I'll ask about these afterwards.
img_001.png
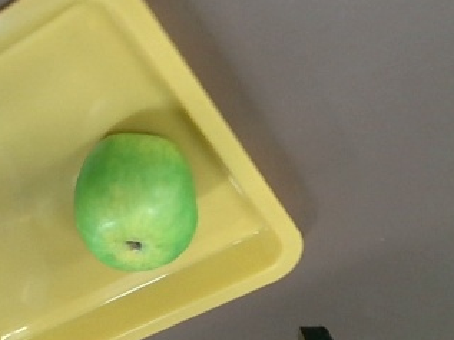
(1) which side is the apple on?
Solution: Left
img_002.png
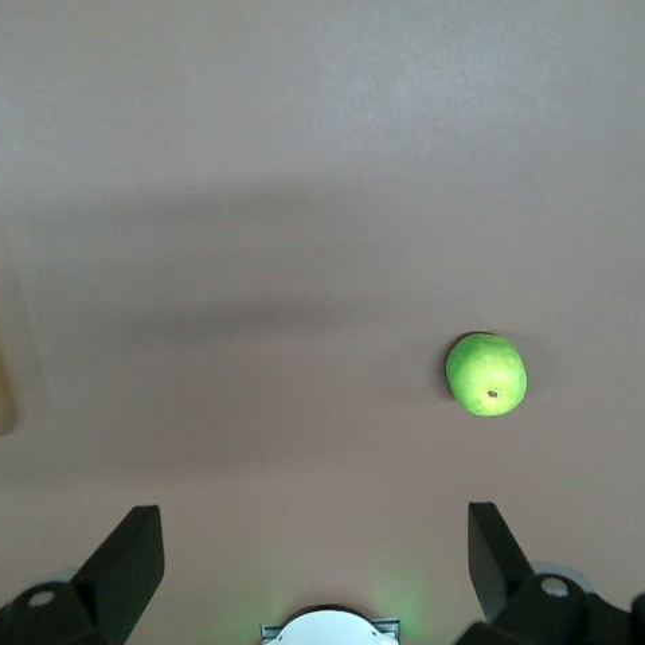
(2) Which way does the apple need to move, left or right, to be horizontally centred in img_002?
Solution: Left
